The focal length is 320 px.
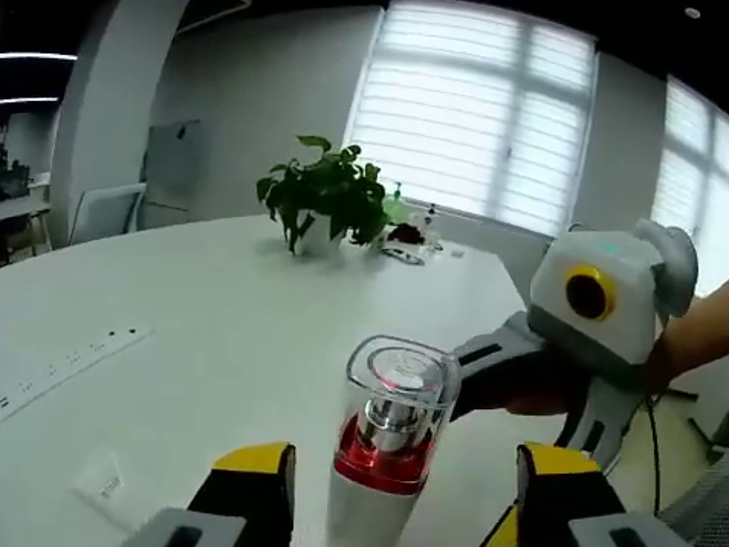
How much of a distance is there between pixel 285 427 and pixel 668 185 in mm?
2978

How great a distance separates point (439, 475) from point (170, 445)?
9.58 inches

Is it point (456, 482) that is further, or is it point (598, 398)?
point (456, 482)

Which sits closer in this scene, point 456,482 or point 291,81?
point 456,482

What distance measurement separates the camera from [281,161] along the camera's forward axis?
8.258ft

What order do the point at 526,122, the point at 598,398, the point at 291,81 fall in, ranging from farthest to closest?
the point at 291,81, the point at 526,122, the point at 598,398

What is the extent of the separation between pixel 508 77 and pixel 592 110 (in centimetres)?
70.0

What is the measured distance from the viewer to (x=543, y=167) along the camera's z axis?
2.036 metres

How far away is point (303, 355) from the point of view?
1.347 feet

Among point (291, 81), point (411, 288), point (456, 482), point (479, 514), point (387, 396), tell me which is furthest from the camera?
point (291, 81)

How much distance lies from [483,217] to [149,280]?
216.8cm

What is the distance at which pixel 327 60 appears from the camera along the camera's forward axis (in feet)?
7.445

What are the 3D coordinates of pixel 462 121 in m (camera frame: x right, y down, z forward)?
(0.690, -1.153, 2.148)

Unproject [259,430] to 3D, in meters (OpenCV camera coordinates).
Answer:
(-0.103, 0.142, 0.266)

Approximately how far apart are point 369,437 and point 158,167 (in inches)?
149.39

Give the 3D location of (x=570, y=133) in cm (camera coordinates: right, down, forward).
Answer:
(150.1, -110.8, 191.1)

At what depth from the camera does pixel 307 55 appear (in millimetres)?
2299

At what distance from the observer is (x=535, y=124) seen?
1.985m

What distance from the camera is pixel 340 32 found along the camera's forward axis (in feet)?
7.201

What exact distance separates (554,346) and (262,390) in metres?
0.290

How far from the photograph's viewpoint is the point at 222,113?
258.8 centimetres

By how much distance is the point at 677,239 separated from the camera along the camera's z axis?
0.332ft

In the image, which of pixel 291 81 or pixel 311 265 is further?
pixel 291 81
